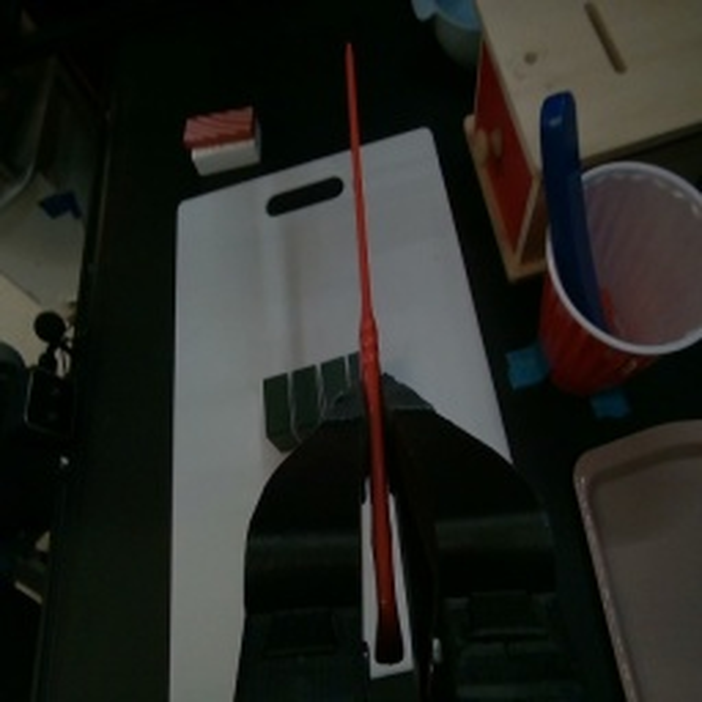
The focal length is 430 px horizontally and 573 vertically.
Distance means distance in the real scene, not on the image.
From the spot at 286,226 to the spot at 429,494 it is 15 inches.
The camera sees the spot at 86,569 at a depth of 14 inches.
The distance from the camera to the spot at 626,675 is 10 inches.
Of the spot at 264,322 and the spot at 475,486, the lower depth value goes to the spot at 475,486.
The camera sees the spot at 286,226 at a depth of 17 inches.
